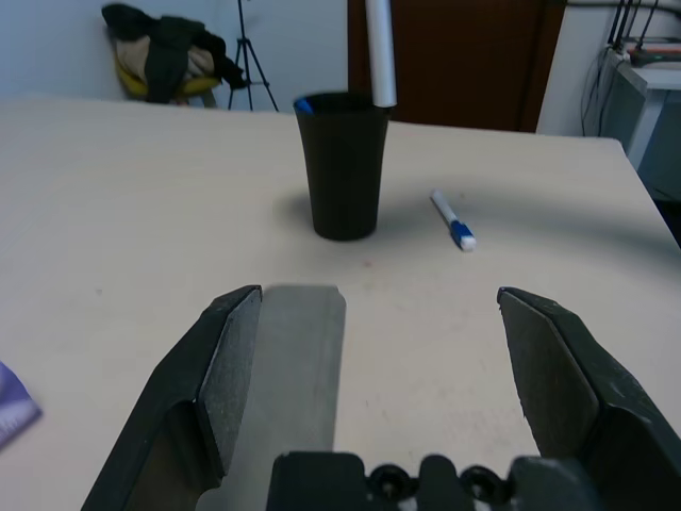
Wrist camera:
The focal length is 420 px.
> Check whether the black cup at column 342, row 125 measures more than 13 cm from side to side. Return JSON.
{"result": false}
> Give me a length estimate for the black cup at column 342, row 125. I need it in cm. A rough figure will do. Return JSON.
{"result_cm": 13}
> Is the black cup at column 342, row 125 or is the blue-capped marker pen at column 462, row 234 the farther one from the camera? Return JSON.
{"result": "blue-capped marker pen"}
